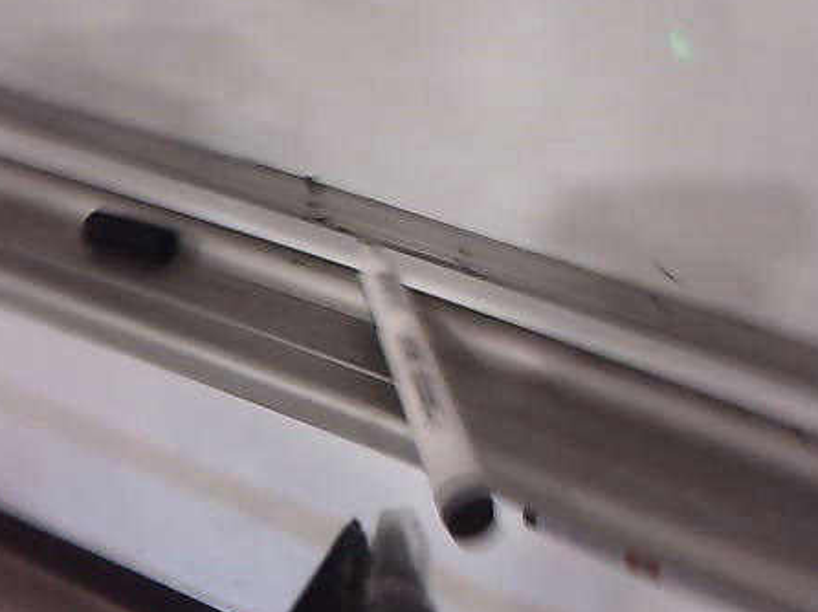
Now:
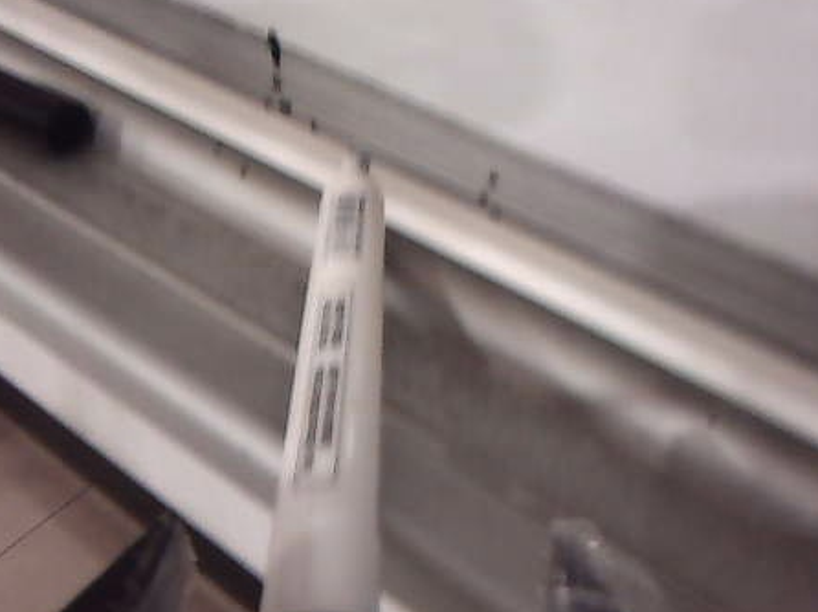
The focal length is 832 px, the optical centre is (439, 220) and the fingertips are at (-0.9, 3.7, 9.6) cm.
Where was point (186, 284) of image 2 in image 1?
[284, 338]
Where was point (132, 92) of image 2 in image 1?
[204, 217]
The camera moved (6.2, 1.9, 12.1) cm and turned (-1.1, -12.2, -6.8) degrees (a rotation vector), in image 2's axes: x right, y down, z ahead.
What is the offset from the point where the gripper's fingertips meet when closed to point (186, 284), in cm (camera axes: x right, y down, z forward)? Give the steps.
In image 1: (284, 338)
Lens distortion: small
With the camera's turn undone = (284, 338) rotated by (1.1, 12.2, 6.8) degrees = (451, 311)
Shift in x = 451 − 186 = 265 px
Pixels from centre = 451 − 439 = 12 px
Depth = (focal length × move right − pixels from centre × move ahead) ÷ shift = (832 × 6.2 − 12 × 12.1) ÷ 265 = (5158.4 − 145.2) ÷ 265 = 5013.2 ÷ 265 = 18.9 cm
Right of the camera = (x − centre x) × depth ÷ focal length = (186 − 439) × 18.9 ÷ 832 = -5.7 cm
Down from the camera = (y − centre y) × depth ÷ focal length = (284 − 220) × 18.9 ÷ 832 = 1.5 cm
From the fingertips = (right, down, depth) − fingertips = (-5.7, 1.5, 18.9) − (-0.9, 3.7, 9.6) = (-4.8, -2.2, 9.3) cm
Between the fingers? no
